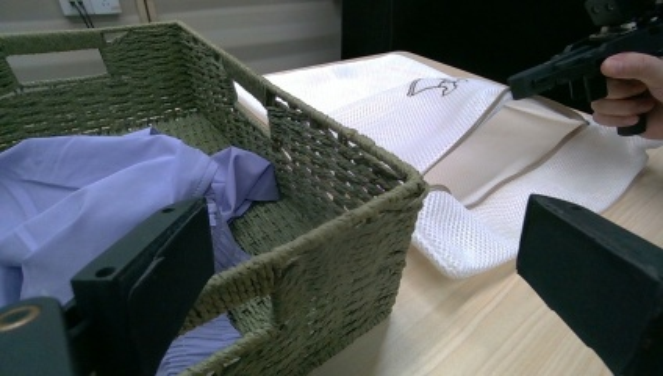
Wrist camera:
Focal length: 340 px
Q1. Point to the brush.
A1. brush not found

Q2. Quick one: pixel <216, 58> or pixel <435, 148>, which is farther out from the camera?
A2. pixel <435, 148>

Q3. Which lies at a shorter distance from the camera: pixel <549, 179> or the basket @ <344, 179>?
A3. the basket @ <344, 179>

